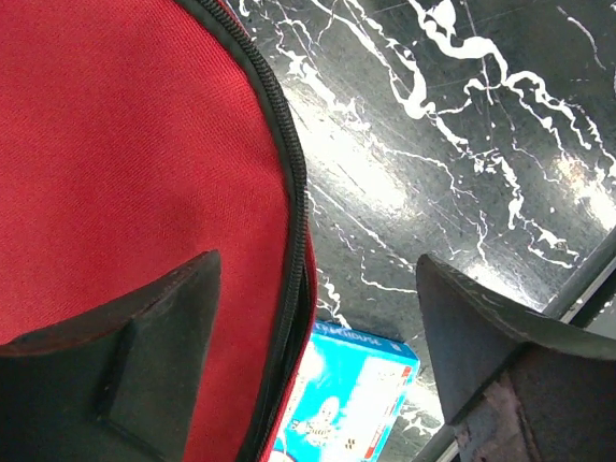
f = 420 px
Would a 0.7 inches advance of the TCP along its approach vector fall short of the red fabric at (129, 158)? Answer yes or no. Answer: Yes
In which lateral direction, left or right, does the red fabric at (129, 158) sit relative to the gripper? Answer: Hmm, left.
